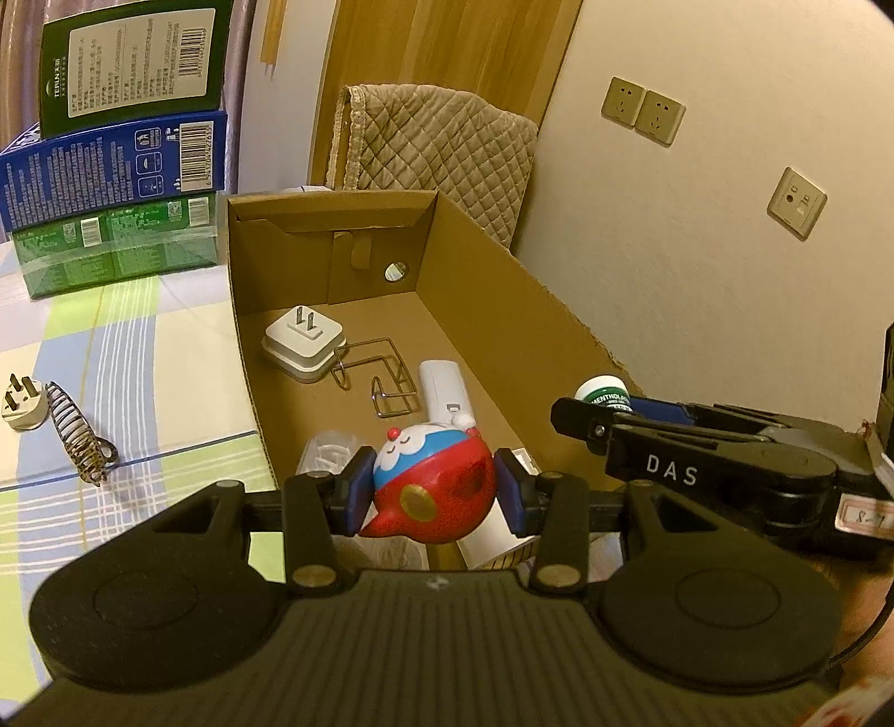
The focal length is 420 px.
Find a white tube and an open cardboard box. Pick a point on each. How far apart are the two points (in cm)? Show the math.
White tube: at (443, 388), depth ≈ 35.6 cm
Open cardboard box: at (503, 291), depth ≈ 34.4 cm
Gap in the image plane ≈ 9.5 cm
Depth gap = 35.6 - 34.4 = 1.2 cm
Straight-line distance = sqrt(gap in the image plane^2 + depth gap^2) = sqrt(9.5^2 + 1.2^2) = 9.6 cm
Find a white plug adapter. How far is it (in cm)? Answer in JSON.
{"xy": [304, 344], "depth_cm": 34.5}
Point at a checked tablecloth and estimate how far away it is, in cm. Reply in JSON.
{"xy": [139, 358], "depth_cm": 32.0}
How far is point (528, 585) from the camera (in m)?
0.06
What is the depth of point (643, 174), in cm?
66.1
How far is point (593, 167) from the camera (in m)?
0.74
